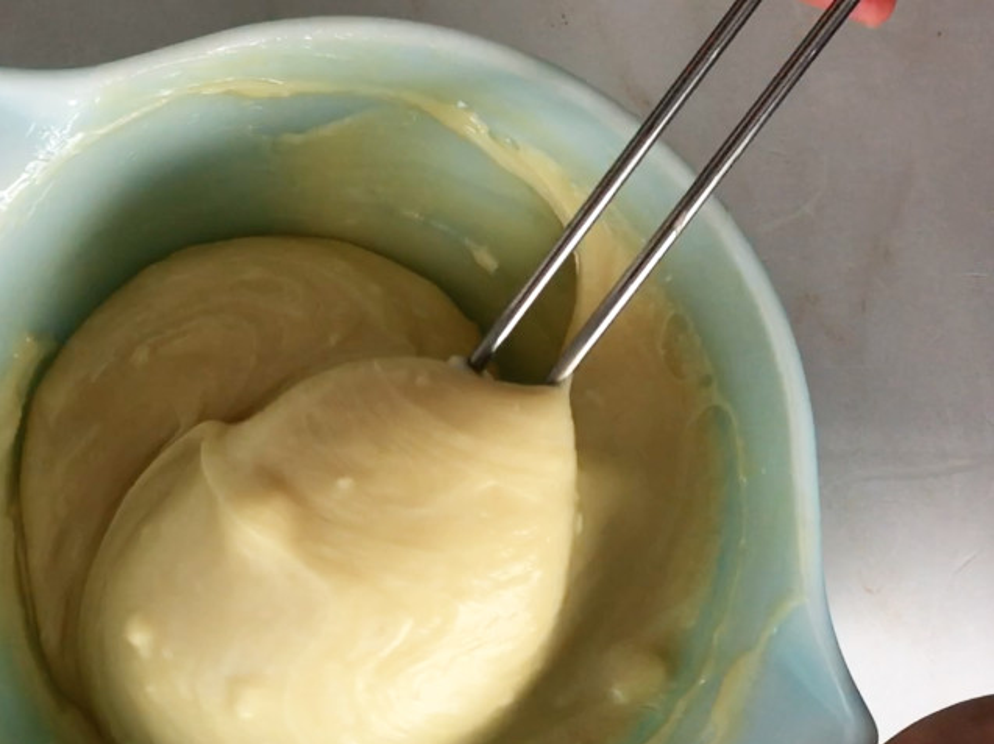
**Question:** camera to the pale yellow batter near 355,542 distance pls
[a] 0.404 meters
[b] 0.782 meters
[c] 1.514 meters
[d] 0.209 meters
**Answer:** a

